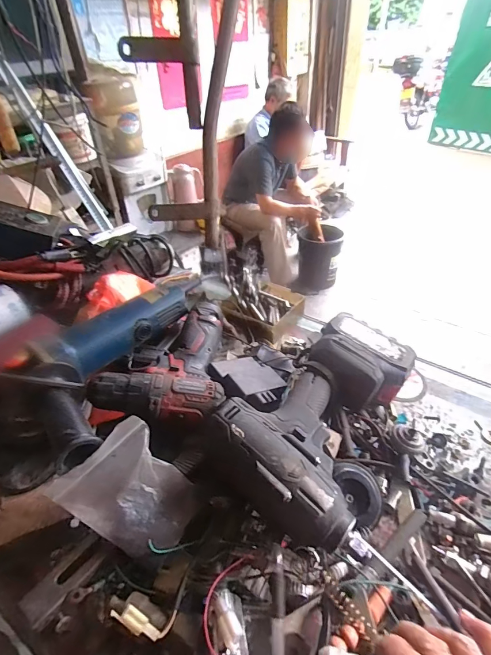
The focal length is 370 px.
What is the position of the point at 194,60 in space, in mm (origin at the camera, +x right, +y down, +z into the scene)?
(-74, -389, 535)

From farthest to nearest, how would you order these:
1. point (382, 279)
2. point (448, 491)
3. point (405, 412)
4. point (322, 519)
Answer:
point (382, 279) > point (405, 412) > point (448, 491) > point (322, 519)

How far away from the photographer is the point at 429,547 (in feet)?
1.129

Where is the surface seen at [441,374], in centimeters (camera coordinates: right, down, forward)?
(27.2, 6.5, 51.0)

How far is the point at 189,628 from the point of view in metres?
0.292

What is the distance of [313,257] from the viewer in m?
2.428

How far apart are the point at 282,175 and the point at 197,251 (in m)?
0.843

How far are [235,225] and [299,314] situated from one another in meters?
1.851

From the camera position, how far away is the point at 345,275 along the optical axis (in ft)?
8.412

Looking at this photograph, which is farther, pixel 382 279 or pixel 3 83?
pixel 382 279

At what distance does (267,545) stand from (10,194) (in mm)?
871

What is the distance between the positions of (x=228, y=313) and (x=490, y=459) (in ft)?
1.294

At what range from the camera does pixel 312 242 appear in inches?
94.53

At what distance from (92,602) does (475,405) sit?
475mm

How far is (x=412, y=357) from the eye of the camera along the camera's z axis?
0.433 meters

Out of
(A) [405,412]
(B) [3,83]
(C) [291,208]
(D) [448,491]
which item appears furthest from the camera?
(C) [291,208]

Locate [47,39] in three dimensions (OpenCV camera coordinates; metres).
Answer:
(-0.873, -1.270, 1.622)

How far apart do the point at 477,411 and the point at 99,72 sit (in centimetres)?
207.8

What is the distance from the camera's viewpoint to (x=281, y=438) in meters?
0.338

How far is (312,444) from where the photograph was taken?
36.3cm

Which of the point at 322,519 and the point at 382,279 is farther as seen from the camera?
the point at 382,279

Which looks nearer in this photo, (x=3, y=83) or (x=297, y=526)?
(x=297, y=526)

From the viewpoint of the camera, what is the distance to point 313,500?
0.993ft
